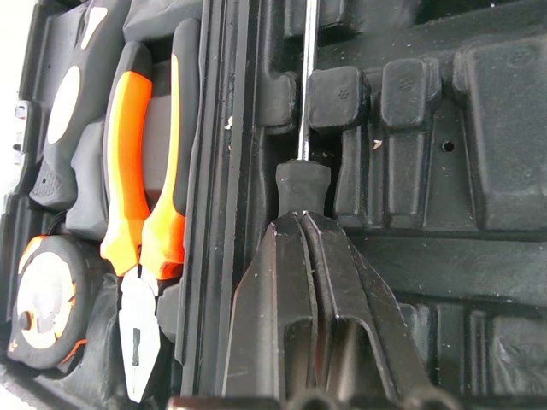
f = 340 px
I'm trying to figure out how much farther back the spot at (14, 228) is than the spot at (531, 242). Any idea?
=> Just about 0.089 m.
